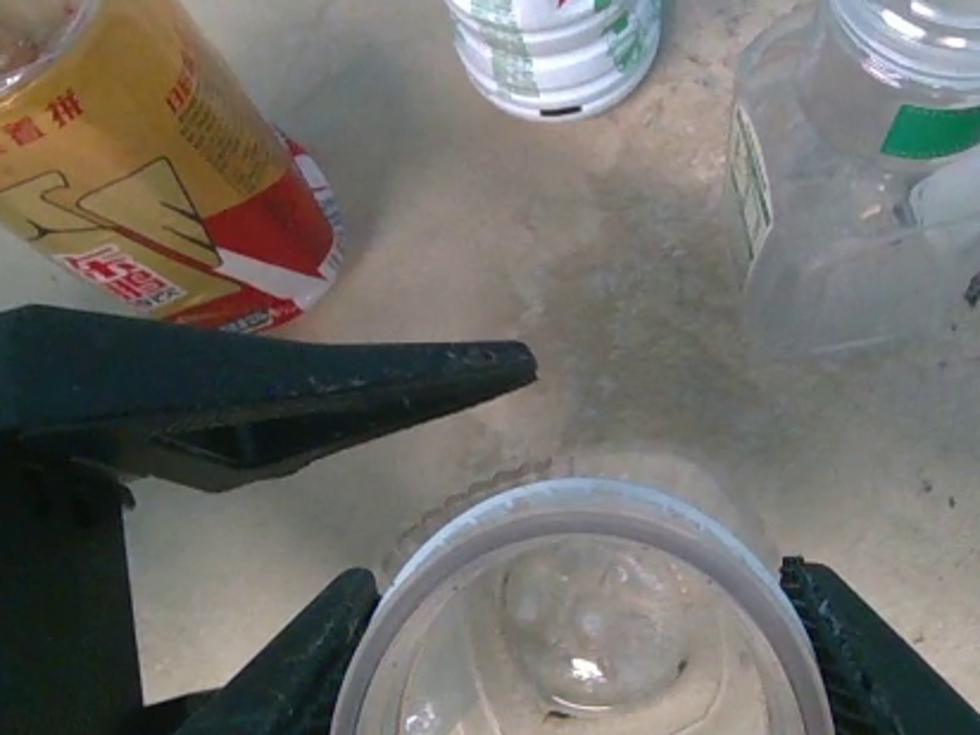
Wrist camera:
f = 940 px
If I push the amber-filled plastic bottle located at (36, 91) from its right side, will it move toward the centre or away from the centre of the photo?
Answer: away from the centre
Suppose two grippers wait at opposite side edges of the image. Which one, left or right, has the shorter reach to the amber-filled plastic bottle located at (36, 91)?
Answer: left
